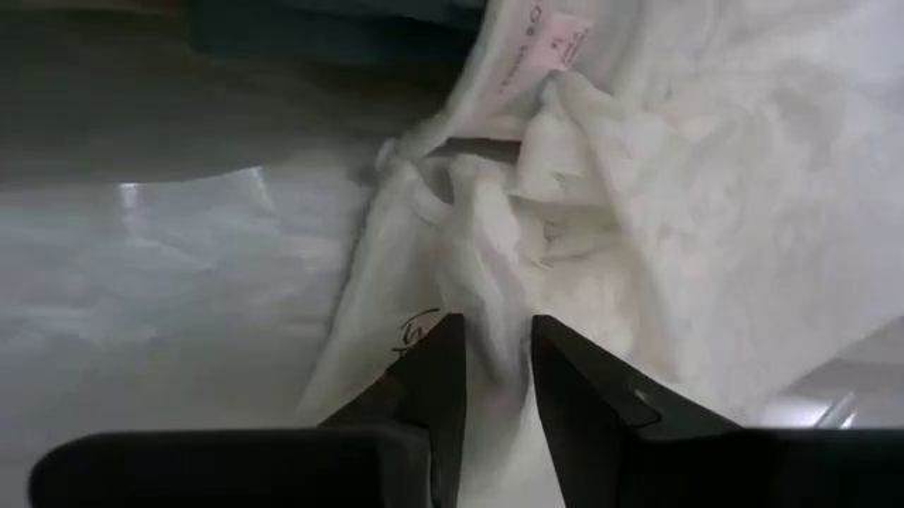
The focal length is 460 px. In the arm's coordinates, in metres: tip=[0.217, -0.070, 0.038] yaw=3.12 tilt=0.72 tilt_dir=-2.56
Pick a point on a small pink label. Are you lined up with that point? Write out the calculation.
Small pink label: at (567, 28)
Where the gripper would land if it went straight down: (477, 334)
Error right in the image ≈ 0.020 m
Error up in the image ≈ 0.080 m
Image right, in the arm's axes = (cos(yaw), sin(yaw)) = (cos(3.12), sin(3.12)) = (-1.000, 0.022)
Image up, in the arm's axes = (-sin(yaw), cos(yaw)) = (-0.022, -1.000)
Move = error right × image right + error up × image up = 0.020 × (-1.000, 0.022) + 0.080 × (-0.022, -1.000) = (-0.022, -0.080) m
New position = tip + move = (0.217, -0.070) + (-0.022, -0.080) = (0.195, -0.150) m
Distance to move = √((-0.022)² + (-0.080)²) = 0.083 m
Lined up (within 0.02 m)? 0.083 ≥ 0.02, so no
